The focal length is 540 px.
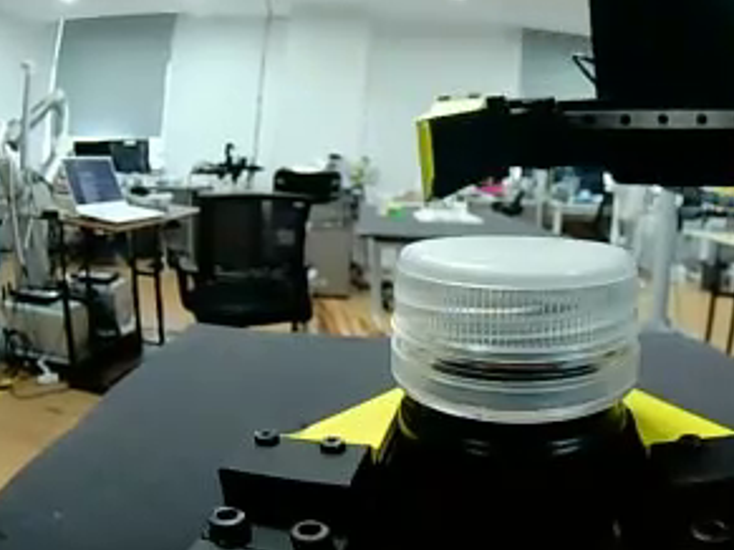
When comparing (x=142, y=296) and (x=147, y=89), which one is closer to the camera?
(x=142, y=296)

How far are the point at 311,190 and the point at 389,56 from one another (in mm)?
2272

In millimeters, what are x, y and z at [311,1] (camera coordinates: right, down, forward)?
(-506, -2018, 3668)

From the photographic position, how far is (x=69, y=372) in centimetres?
214.8

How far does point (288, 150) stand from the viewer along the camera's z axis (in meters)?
3.979

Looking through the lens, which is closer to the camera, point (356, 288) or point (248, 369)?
point (248, 369)

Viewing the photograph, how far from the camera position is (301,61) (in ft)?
12.720

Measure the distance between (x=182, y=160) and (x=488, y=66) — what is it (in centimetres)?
258.0

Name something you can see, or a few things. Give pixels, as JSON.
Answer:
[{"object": "cap", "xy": [513, 321]}]

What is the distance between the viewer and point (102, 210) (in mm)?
1903

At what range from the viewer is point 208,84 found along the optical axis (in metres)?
4.039

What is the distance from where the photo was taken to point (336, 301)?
3.384 metres

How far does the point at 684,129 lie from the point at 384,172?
12.858 ft

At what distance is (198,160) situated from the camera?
163.02 inches

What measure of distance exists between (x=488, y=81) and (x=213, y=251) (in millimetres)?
2867

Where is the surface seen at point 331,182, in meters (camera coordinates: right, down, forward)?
(-0.144, -0.357, 2.099)

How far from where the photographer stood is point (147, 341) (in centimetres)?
260.5

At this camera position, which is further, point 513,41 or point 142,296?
point 513,41
